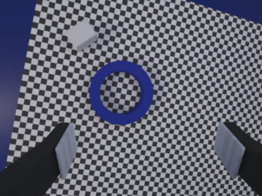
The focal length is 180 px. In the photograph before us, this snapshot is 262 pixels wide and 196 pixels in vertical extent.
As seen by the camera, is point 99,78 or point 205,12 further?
point 205,12

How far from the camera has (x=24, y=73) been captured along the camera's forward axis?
11.91 inches

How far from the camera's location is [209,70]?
0.368 metres

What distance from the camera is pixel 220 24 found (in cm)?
36.8

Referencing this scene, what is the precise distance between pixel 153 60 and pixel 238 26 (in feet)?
0.647

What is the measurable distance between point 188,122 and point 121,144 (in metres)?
0.139

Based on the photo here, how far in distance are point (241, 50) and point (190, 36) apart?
118mm

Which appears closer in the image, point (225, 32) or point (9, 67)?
point (225, 32)

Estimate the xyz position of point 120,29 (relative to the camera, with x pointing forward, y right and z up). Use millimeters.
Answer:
(329, -18, 124)

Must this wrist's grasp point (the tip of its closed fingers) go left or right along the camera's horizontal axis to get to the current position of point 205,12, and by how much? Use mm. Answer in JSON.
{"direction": "right", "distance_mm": 138}

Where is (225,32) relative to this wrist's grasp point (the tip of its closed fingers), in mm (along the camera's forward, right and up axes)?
(252, 181, 158)

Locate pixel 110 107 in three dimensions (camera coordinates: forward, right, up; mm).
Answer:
(333, -37, -17)

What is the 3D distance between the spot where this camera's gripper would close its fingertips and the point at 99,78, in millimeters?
202

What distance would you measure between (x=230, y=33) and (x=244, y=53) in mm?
53

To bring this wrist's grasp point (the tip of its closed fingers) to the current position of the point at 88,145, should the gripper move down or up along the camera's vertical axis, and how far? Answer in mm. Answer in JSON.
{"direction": "down", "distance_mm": 60}

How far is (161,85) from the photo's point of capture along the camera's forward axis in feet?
1.148

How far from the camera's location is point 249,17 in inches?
54.91

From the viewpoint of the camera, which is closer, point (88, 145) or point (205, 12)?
point (88, 145)

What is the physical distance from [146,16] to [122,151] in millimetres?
255

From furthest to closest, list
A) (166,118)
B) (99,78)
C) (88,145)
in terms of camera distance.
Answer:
(166,118)
(88,145)
(99,78)

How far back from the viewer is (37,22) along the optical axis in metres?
0.302

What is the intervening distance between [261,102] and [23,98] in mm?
471

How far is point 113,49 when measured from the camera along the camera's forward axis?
329mm

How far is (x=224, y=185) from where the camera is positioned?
0.389 metres

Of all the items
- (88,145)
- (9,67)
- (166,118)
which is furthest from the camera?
(9,67)

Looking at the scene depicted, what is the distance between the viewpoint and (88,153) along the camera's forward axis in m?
0.330

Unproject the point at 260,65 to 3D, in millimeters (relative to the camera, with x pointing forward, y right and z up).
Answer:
(391, 276, 70)
